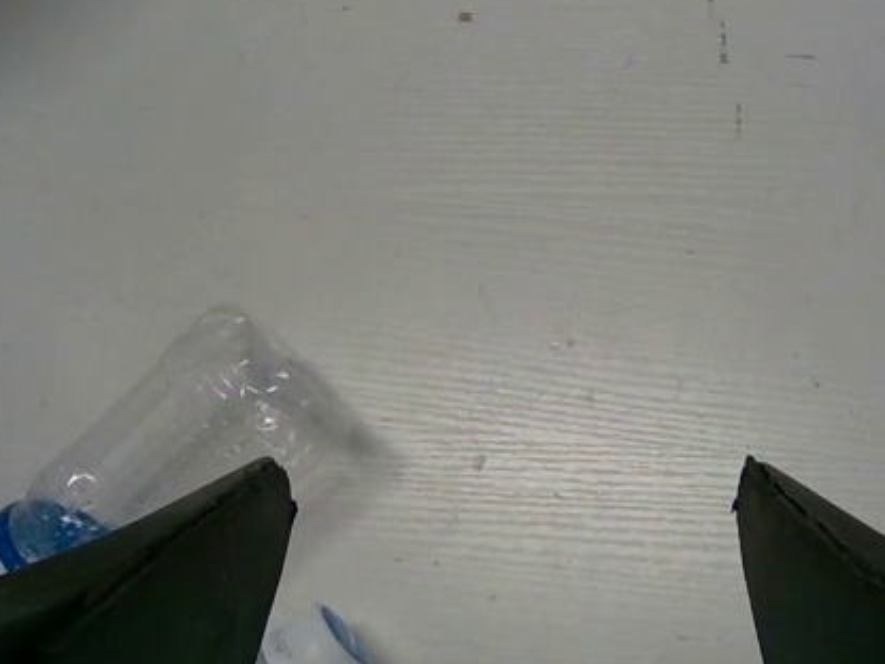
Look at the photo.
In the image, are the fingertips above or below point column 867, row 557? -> The fingertips appear above point column 867, row 557 in the image.
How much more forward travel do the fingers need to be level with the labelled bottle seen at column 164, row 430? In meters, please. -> The labelled bottle seen at column 164, row 430: 0.108 meters.
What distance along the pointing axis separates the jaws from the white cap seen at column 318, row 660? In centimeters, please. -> Looks like 1.4 centimeters.
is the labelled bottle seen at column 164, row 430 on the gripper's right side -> no
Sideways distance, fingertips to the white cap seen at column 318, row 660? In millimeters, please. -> Just about 64 millimeters left.
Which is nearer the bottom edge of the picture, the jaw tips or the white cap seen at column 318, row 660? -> The white cap seen at column 318, row 660 is closer to the bottom edge than the jaw tips.
